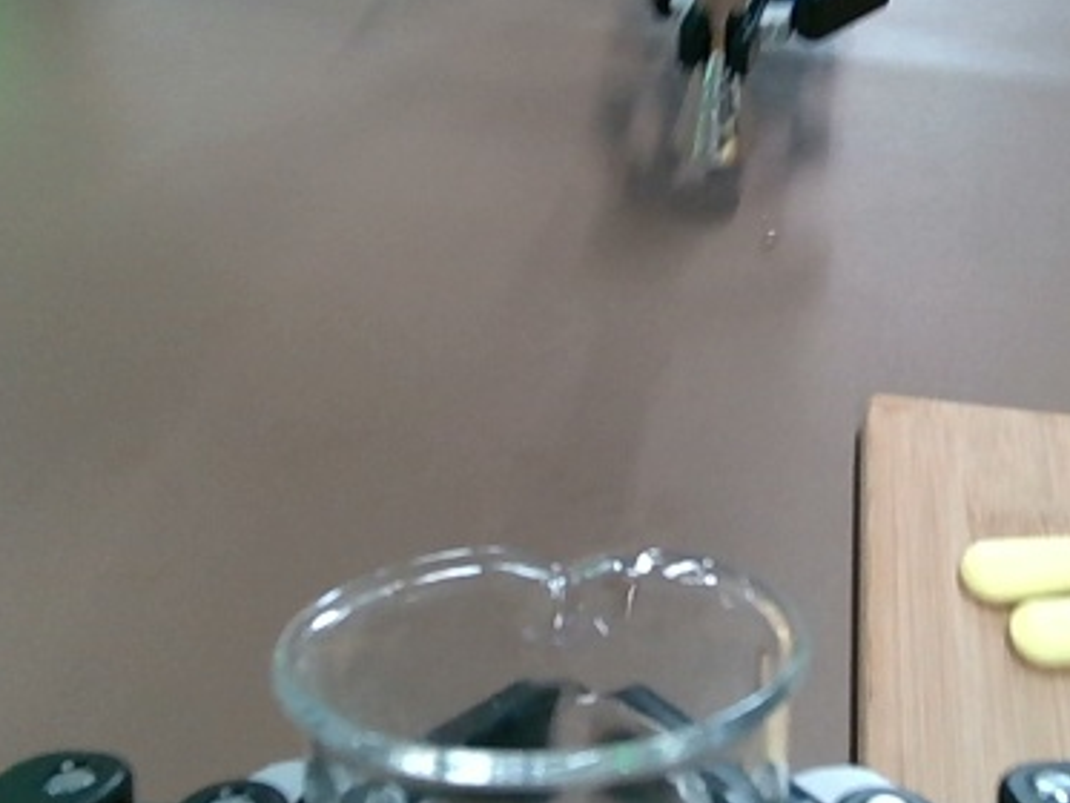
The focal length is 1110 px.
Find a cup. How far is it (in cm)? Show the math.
Location: (549, 764)
Endpoints: (305, 770), (784, 770)
Span in the image = 784 − 305 = 479 px
Physical span ≈ 4.9 cm
Distance from the camera = focal length × physical span ÷ span in the image = 1110 × 4.9 ÷ 479 = 11.4 cm
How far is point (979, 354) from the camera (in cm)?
47.6
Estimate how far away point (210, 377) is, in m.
0.458
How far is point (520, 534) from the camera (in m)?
0.404
